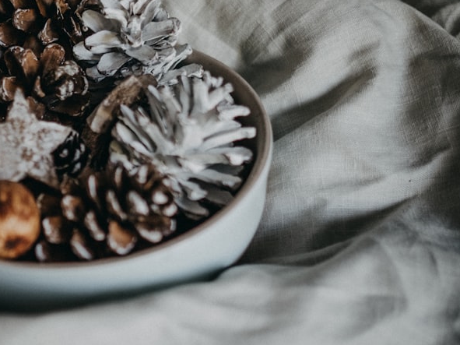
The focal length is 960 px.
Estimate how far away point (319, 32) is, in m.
0.59
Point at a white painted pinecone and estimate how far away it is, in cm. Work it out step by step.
Location: (187, 139)
Endpoints: (122, 107), (242, 180)
Size in pixels = √((242 − 122)² + (180 − 107)²) = 140 px
True size ≈ 7.1 cm
Distance from the camera = focal length × true size / size in pixels = 960 × 7.1 / 140 = 48.7 cm
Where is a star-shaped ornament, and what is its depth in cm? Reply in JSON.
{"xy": [23, 144], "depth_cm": 49.1}
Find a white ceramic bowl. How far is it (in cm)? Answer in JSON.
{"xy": [113, 270], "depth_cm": 44.4}
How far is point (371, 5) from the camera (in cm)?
60.5
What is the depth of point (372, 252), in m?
0.48
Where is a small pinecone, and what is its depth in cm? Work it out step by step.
Location: (105, 215)
Endpoints: (43, 232), (172, 198)
Size in pixels = √((172 − 43)² + (232 − 198)²) = 133 px
True size ≈ 6.4 cm
Distance from the camera = focal length × true size / size in pixels = 960 × 6.4 / 133 = 46.2 cm
